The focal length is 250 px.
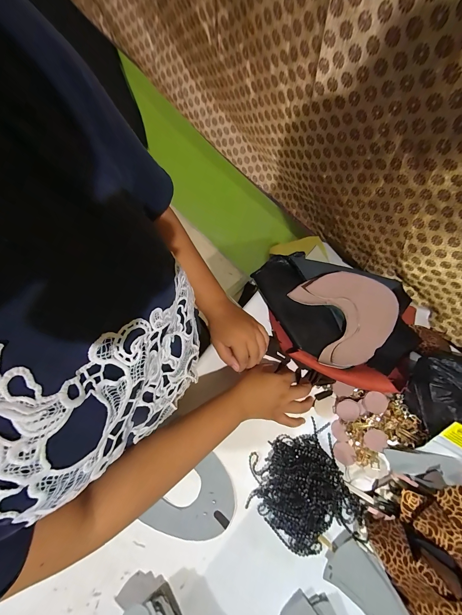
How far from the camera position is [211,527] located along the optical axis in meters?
0.39

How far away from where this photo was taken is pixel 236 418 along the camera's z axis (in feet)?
1.15

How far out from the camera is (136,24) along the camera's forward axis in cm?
56.0

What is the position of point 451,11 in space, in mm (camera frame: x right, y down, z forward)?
(188, -253, 212)

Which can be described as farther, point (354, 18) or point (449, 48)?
point (354, 18)

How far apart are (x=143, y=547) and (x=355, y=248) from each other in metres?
0.65

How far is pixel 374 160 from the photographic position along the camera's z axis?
13.89 inches

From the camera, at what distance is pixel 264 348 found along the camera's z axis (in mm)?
403

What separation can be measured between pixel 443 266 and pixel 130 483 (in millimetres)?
521

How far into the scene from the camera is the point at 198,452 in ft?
1.05

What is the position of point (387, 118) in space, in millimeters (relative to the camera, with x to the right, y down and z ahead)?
(193, -234, 306)

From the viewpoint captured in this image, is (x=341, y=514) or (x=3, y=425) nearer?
(x=3, y=425)

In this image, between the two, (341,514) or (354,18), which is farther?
(341,514)

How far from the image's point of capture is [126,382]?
0.20 m

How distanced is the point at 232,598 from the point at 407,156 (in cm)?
67.2

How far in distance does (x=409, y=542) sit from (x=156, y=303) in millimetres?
463

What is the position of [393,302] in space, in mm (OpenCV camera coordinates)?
(295, -9, 452)

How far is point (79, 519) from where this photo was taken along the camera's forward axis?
9.15 inches

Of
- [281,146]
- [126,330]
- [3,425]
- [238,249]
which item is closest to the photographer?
[3,425]

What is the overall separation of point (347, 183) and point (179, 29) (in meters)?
0.46

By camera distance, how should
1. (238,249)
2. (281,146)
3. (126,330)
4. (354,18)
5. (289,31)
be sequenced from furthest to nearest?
1. (238,249)
2. (281,146)
3. (289,31)
4. (354,18)
5. (126,330)

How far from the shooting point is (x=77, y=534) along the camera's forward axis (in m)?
0.23

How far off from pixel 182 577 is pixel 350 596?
0.827ft
